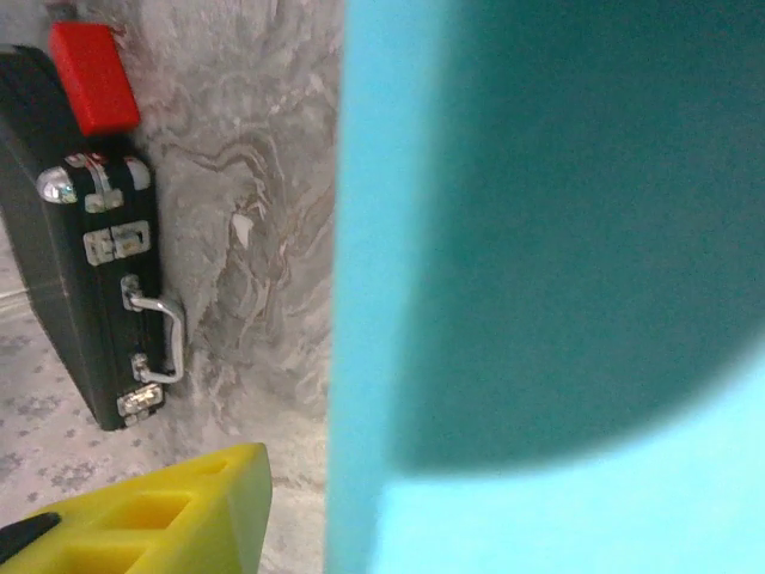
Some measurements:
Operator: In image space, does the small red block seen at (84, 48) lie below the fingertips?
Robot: no
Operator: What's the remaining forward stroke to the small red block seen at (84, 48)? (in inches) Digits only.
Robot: 9.7
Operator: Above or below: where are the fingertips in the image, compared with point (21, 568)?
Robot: above
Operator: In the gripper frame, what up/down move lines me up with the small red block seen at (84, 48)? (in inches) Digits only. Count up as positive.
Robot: 3.3
